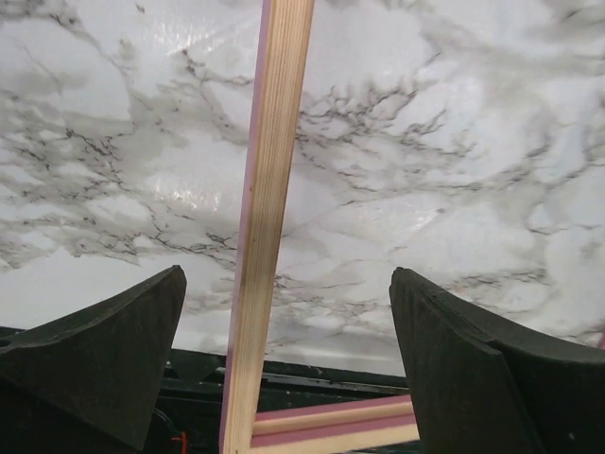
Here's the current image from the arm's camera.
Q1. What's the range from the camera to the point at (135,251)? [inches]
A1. approximately 10.6 in

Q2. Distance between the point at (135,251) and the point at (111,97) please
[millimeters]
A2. approximately 105 mm

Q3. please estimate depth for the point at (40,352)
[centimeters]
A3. approximately 6.9 cm

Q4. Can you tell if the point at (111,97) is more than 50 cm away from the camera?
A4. no

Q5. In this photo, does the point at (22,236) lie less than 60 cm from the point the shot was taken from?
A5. yes

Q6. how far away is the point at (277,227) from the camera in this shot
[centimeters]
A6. approximately 15.8 cm

